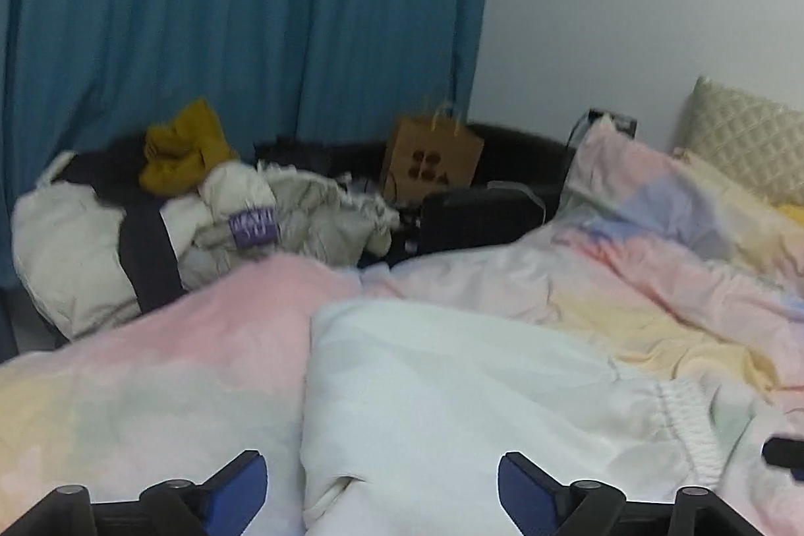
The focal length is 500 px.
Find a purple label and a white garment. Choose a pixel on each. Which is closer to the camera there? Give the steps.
Purple label: at (252, 227), depth ~ 102.6 cm
White garment: at (420, 396), depth ~ 40.0 cm
Comparison: 40.0 < 102.6
Closer to the camera: white garment
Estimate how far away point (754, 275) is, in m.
0.704
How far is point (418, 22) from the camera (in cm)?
156.8
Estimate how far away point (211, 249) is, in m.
1.013
